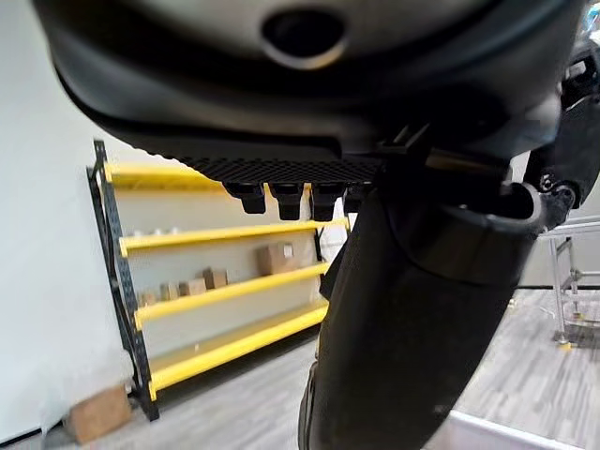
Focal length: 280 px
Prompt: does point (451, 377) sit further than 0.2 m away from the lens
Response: No.

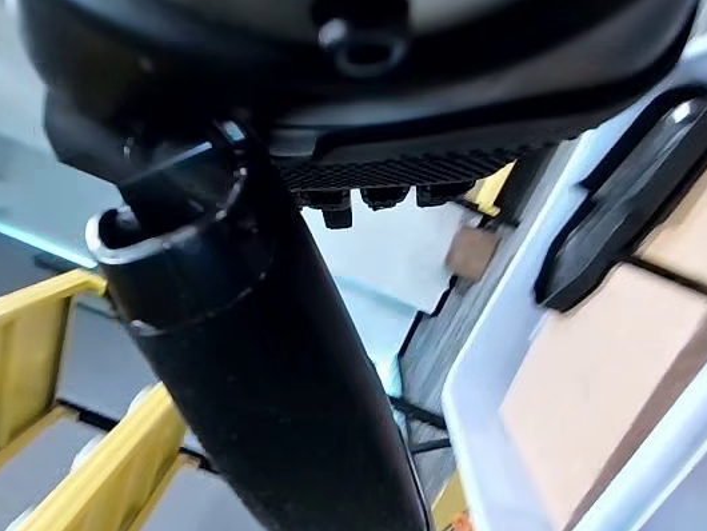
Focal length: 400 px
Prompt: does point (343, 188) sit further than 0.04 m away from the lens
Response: Yes.

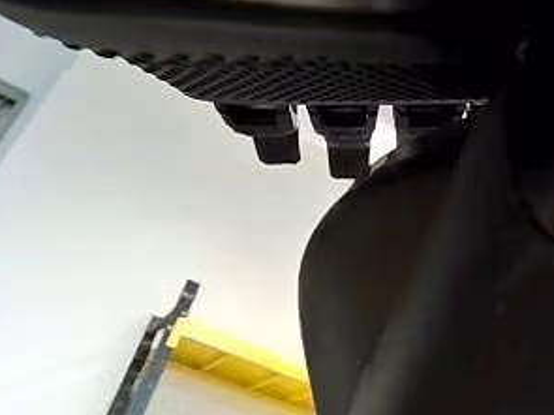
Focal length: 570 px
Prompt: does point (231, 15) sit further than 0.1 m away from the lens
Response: No.

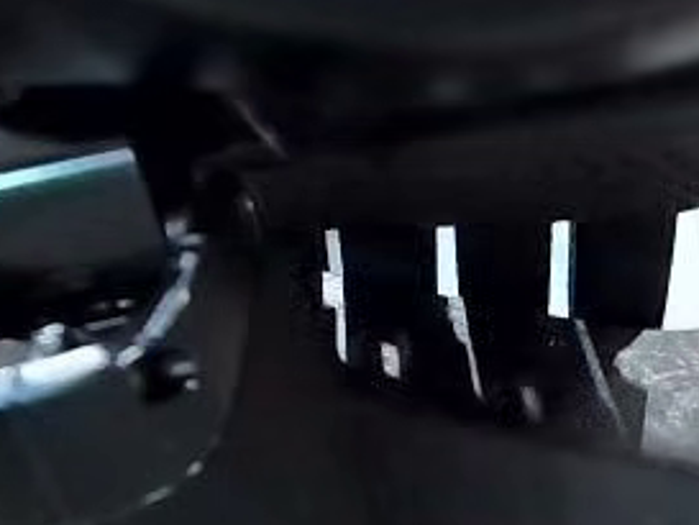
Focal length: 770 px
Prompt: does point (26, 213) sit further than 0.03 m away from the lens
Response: Yes.

